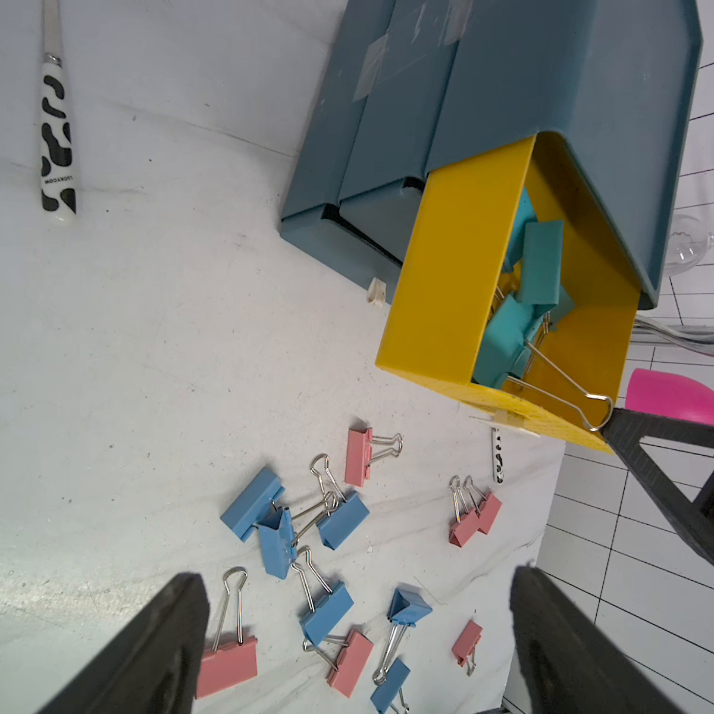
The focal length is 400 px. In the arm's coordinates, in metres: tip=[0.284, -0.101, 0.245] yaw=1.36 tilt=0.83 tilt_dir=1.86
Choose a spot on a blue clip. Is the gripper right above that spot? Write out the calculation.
Blue clip: pixel (250, 509)
Spot straight below the gripper: (104, 413)
Offset right in the image ≈ 0.091 m
Offset up in the image ≈ -0.085 m
Image right, in the arm's axes = (cos(yaw), sin(yaw)) = (cos(1.36), sin(1.36)) = (0.209, 0.978)
Image up, in the arm's axes = (-sin(yaw), cos(yaw)) = (-0.978, 0.209)
Move = offset right × image right + offset up × image up = 0.091 × (0.209, 0.978) + (-0.085) × (-0.978, 0.209) = (0.102, 0.071) m
New position = tip + move = (0.284, -0.101) + (0.102, 0.071) = (0.386, -0.030) m
Distance to move = √(0.102² + 0.071²) = 0.124 m
Lined up (within 0.02 m)? 0.124 ≥ 0.02, so no
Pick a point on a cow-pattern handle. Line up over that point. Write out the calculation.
Cow-pattern handle: pixel (59, 191)
Spot straight below the gripper: (104, 413)
Offset right in the image ≈ -0.017 m
Offset up in the image ≈ 0.124 m
Image right, in the arm's axes = (cos(yaw), sin(yaw)) = (cos(1.36), sin(1.36)) = (0.209, 0.978)
Image up, in the arm's axes = (-sin(yaw), cos(yaw)) = (-0.978, 0.209)
Move = offset right × image right + offset up × image up = -0.017 × (0.209, 0.978) + 0.124 × (-0.978, 0.209) = (-0.125, 0.009) m
New position = tip + move = (0.284, -0.101) + (-0.125, 0.009) = (0.159, -0.092) m
Distance to move = √((-0.125)² + 0.009²) = 0.125 m
Lined up before moving (within 0.02 m)? 0.125 ≥ 0.02, so no
